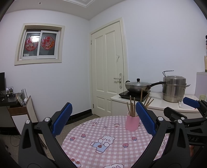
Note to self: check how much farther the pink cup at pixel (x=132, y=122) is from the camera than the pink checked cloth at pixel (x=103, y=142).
0.07 m
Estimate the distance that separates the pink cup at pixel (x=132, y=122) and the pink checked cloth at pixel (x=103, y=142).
0.19 m
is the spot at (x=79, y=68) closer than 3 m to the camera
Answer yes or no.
yes
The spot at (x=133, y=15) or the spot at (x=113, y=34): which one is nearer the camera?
the spot at (x=133, y=15)
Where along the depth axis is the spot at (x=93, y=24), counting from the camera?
1.69 m
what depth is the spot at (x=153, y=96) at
0.78 m
